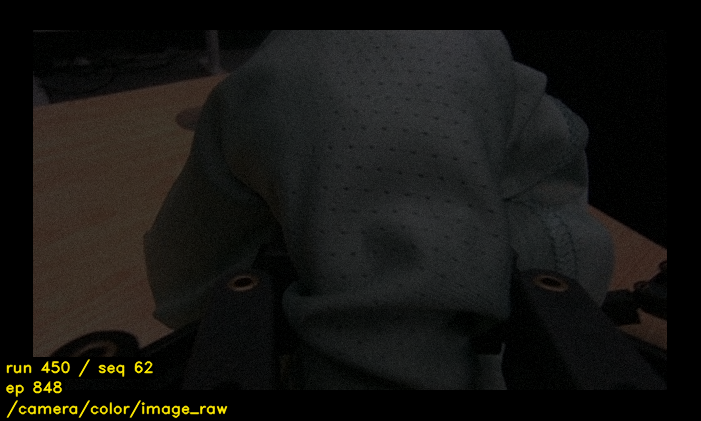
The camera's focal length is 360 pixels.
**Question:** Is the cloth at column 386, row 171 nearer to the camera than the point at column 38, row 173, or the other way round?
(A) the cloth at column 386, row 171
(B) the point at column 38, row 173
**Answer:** (A)

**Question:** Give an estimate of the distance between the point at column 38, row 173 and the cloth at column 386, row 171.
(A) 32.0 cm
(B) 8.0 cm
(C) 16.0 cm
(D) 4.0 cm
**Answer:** (A)

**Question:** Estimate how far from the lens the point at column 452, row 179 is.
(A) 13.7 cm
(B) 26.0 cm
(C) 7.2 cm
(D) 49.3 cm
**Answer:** (C)

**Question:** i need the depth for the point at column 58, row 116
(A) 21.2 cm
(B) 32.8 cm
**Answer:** (B)

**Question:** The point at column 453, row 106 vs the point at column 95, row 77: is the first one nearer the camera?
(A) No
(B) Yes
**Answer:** (B)

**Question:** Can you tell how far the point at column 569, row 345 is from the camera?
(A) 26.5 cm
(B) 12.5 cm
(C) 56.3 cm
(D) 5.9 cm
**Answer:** (D)

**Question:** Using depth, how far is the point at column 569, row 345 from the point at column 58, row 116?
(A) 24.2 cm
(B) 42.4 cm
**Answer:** (B)

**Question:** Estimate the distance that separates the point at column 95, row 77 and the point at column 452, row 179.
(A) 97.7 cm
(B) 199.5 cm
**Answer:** (B)

